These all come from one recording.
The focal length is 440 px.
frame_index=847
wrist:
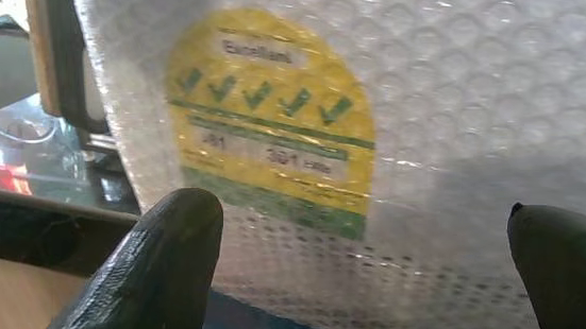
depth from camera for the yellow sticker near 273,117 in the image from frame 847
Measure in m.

0.152 metres

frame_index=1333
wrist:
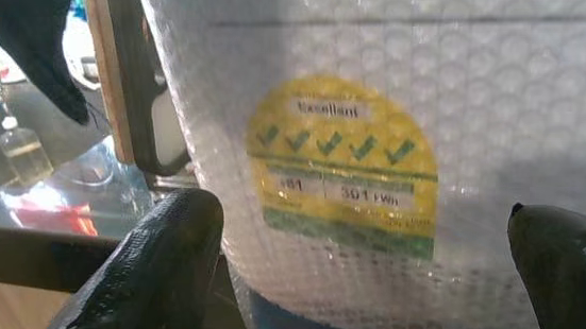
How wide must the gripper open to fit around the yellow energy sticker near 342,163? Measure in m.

0.076 metres

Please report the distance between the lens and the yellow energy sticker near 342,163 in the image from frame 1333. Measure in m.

0.165 metres

